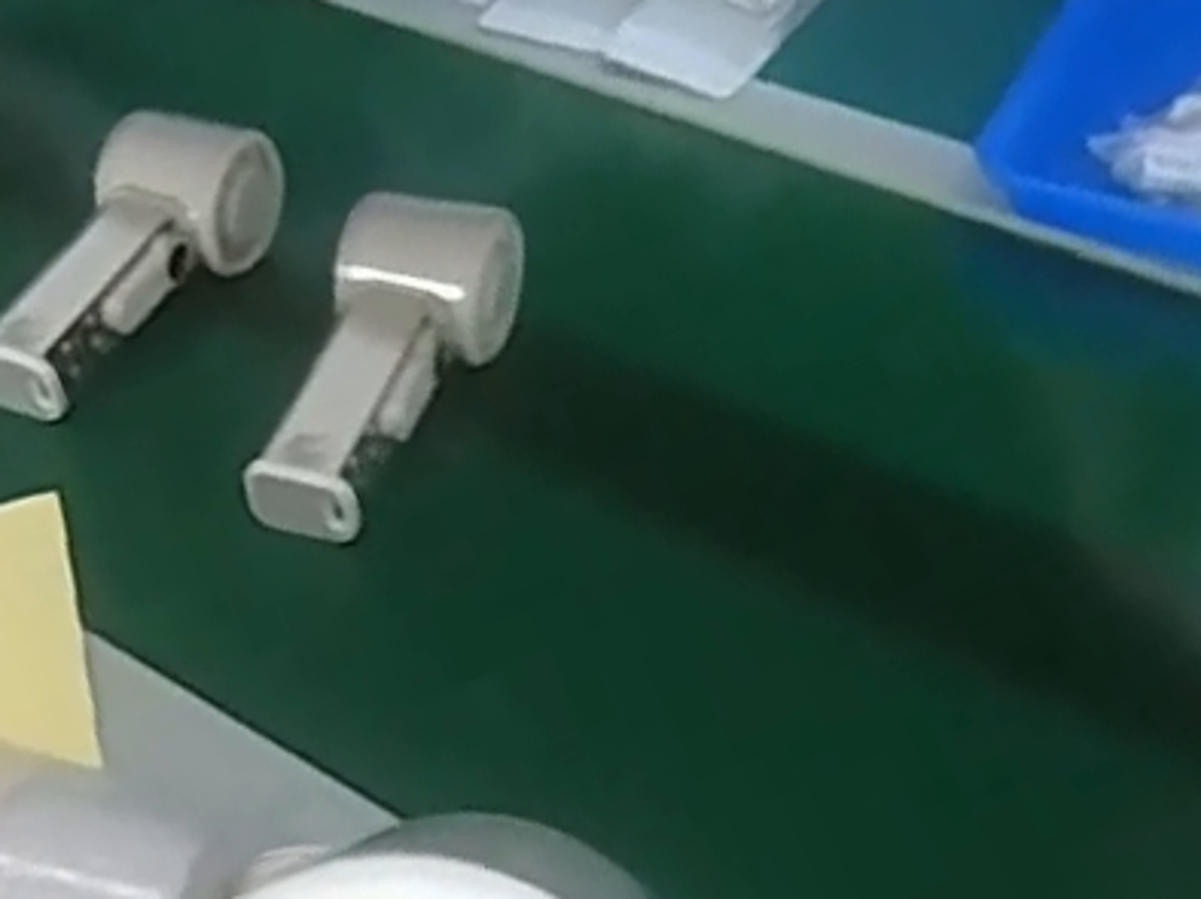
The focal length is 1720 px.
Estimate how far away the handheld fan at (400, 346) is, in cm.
61.3
